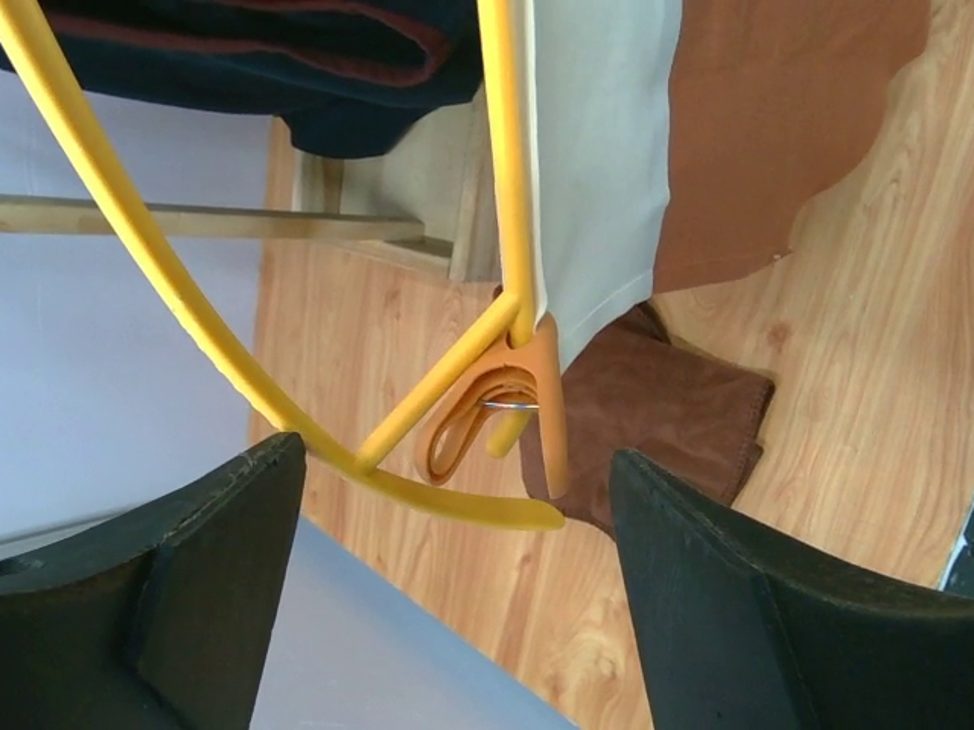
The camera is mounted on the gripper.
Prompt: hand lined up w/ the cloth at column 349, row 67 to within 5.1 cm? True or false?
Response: False.

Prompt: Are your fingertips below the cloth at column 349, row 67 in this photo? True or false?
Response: True.

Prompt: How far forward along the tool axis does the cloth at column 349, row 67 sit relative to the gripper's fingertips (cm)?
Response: Approximately 25.0 cm.

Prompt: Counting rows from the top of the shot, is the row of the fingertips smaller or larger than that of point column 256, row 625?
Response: Smaller.

